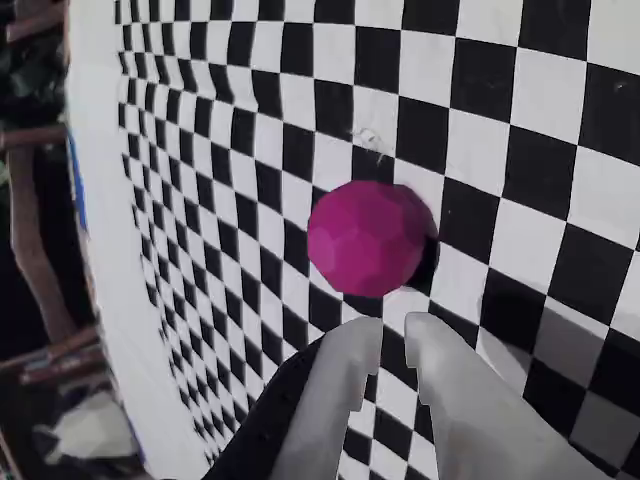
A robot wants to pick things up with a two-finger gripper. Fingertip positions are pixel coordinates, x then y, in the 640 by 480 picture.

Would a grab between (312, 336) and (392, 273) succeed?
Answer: No

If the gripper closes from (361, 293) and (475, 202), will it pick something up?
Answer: Yes

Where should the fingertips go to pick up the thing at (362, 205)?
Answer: [[330, 135], [429, 348]]

